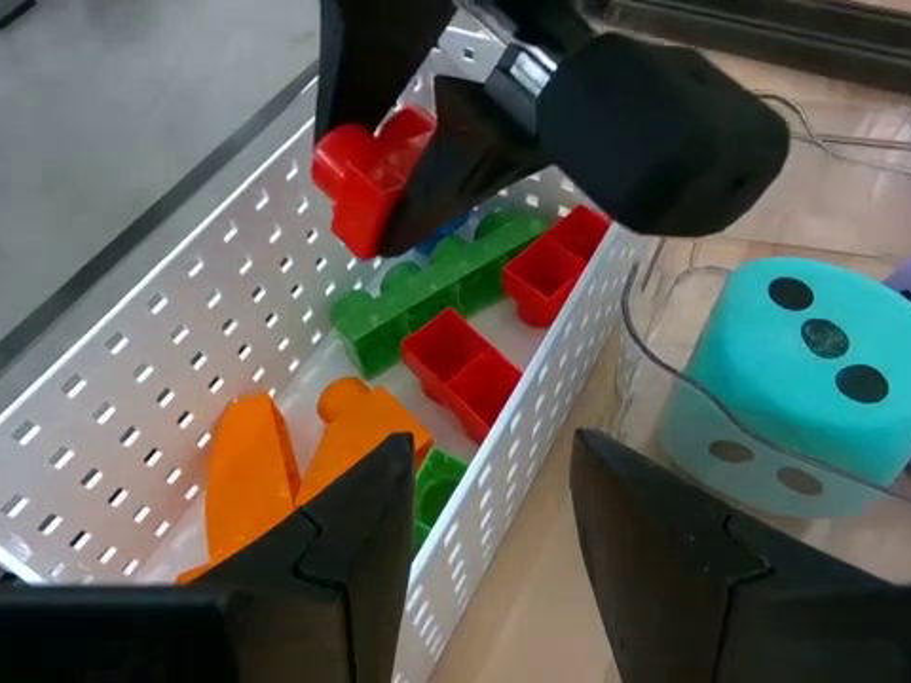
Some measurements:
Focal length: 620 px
From the viewpoint of the camera, is the green block at 460,281 to the right or left of the teal die?
left
In this image, would the teal die be right or left of the white basket at 71,490?
right
Is the white basket at 71,490 at a larger or smaller distance from the camera than the green block at 460,281? Say farther or closer.
closer
In the displayed image, does the green block at 460,281 lie down or up relative to the white basket at 71,490?
up
